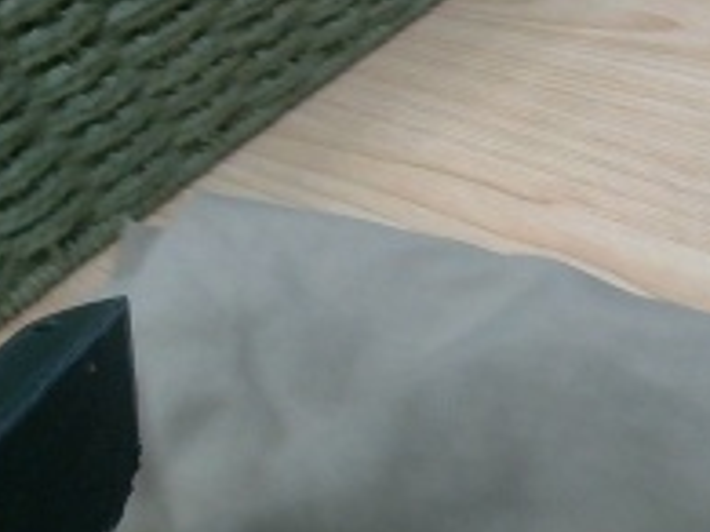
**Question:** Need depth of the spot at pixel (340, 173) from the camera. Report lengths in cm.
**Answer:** 23.6

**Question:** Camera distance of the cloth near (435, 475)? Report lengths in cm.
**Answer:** 16.8

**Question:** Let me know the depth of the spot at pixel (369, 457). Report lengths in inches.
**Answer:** 6.8

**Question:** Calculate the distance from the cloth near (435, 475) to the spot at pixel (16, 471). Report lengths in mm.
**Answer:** 112

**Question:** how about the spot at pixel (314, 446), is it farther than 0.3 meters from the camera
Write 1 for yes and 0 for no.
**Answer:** 0

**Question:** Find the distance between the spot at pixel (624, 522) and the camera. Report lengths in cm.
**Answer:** 15.5

